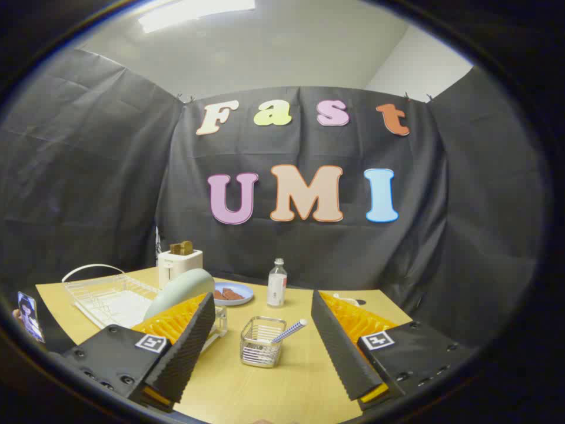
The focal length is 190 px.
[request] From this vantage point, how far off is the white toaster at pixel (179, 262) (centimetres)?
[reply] 57.4 cm
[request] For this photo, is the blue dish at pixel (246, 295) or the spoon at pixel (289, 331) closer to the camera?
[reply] The spoon
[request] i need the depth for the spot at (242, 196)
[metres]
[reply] 1.034 m
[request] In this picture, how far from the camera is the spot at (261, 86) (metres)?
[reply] 1.267 m
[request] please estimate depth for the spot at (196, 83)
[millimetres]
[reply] 1198 mm
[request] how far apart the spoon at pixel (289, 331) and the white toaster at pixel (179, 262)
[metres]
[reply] 0.507 m
